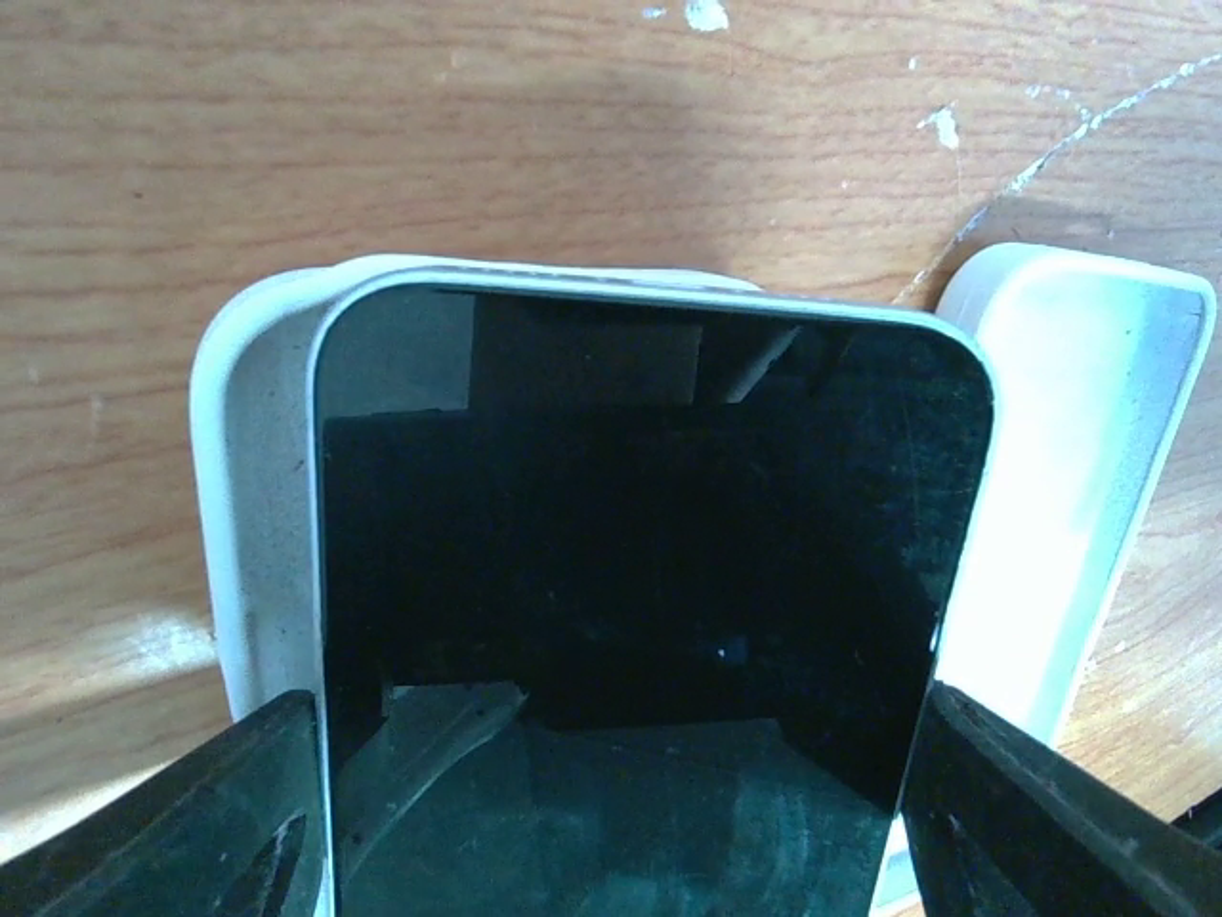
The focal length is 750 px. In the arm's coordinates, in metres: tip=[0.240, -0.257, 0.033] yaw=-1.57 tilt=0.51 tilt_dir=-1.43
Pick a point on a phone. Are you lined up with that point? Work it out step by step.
Phone: pixel (650, 575)
Where the gripper would land: (615, 734)
Error right in the image: about 0.002 m
Error up in the image: about 0.024 m
Image right, in the arm's axes = (cos(yaw), sin(yaw)) = (cos(-1.57), sin(-1.57)) = (0.001, -1.000)
Image up, in the arm's axes = (-sin(yaw), cos(yaw)) = (1.000, 0.001)
Move = error right * image right + error up * image up = 0.002 * (0.001, -1.000) + 0.024 * (1.000, 0.001) = (0.024, -0.002) m
Target = tip + move = (0.240, -0.257) + (0.024, -0.002) = (0.264, -0.259) m
Distance to move = sqrt(0.024^2 + (-0.002)^2) = 0.024 m
Lined up (within 0.02 m)? 0.024 >= 0.02, so no
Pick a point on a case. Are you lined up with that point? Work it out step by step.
Case: pixel (258, 480)
Where the gripper would land: (615, 734)
Error right in the image: about -0.034 m
Error up in the image: about 0.034 m
Image right, in the arm's axes = (cos(yaw), sin(yaw)) = (cos(-1.57), sin(-1.57)) = (0.001, -1.000)
Image up, in the arm's axes = (-sin(yaw), cos(yaw)) = (1.000, 0.001)
Move = error right * image right + error up * image up = -0.034 * (0.001, -1.000) + 0.034 * (1.000, 0.001) = (0.034, 0.034) m
Target = tip + move = (0.240, -0.257) + (0.034, 0.034) = (0.274, -0.223) m
Distance to move = sqrt(0.034^2 + 0.034^2) = 0.048 m
Lined up (within 0.02 m)? 0.048 >= 0.02, so no
